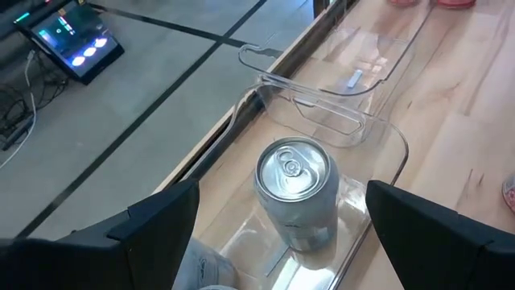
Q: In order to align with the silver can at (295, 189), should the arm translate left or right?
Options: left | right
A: right
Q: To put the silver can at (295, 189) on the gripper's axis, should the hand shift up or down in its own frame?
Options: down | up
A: down
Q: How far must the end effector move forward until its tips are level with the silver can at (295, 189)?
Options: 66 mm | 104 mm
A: 66 mm
